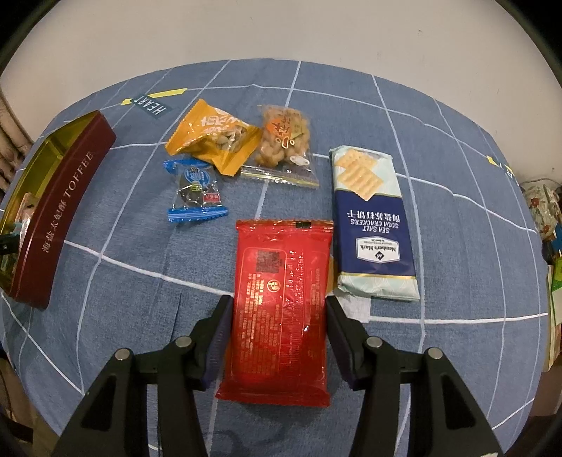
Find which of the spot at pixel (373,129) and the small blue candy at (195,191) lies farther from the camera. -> spot at pixel (373,129)
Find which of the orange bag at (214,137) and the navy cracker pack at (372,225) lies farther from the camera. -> orange bag
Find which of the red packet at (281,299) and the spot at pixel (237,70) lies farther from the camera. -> spot at pixel (237,70)
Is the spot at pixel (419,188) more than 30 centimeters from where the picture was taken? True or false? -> false
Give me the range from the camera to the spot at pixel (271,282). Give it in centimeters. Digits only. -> 11.7
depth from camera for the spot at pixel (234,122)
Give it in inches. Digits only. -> 6.0
